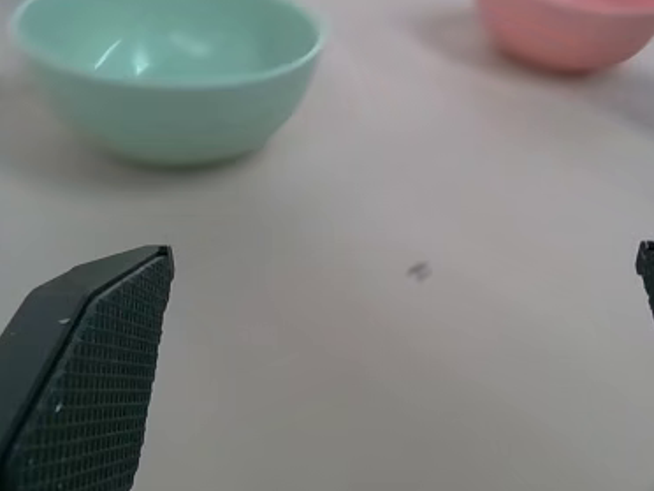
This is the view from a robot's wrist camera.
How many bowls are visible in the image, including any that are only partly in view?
Two bowls are visible in the image.
Compare the depth of the green bowl near column 167, row 65 and point column 95, row 312. Which is farther?
green bowl near column 167, row 65
From this vantage point, how far off is point column 148, row 183? In centimeters, please. Leave out the unit.
30.1
What's the range from the camera to point column 178, row 197? In centimeters, please. Leave out the unit.
29.4
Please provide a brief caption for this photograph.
Pastel bowls before a robotic gripper
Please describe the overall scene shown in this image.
A mint green bowl stands at the upper left of a pale surface, and a pink bowl is partly visible at the upper right. Black gripper fingers, the left one with a textured grid face, enter from the left and right edges. The surface between them is mostly bare, apart from a small dark mark.
